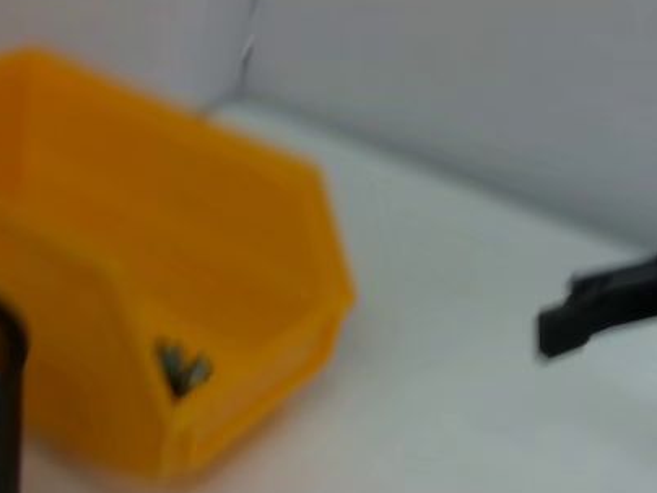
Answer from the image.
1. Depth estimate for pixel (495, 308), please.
Roughly 0.625 meters from the viewpoint.
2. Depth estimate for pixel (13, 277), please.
Roughly 0.386 meters from the viewpoint.
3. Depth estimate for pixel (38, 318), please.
Roughly 0.386 meters from the viewpoint.
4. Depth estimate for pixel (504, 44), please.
Roughly 0.733 meters from the viewpoint.
